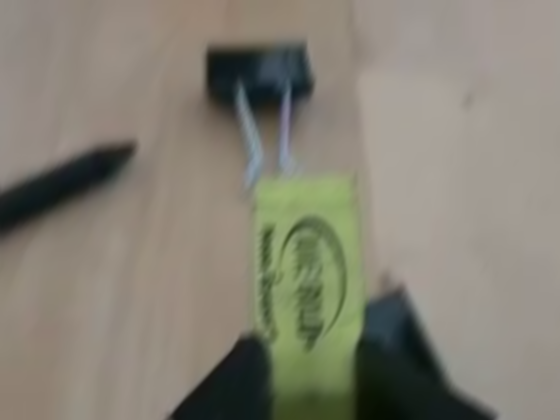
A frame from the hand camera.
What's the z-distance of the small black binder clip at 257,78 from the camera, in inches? 7.8 inches
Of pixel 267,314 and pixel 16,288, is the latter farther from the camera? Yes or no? yes
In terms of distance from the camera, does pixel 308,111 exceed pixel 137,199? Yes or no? yes
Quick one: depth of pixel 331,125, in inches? 8.0 inches
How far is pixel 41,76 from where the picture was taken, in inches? 8.3 inches
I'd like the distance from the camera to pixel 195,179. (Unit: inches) 7.2 inches
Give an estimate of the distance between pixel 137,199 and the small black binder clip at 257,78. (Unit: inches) 2.1 inches
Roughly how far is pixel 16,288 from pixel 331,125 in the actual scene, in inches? 4.2 inches
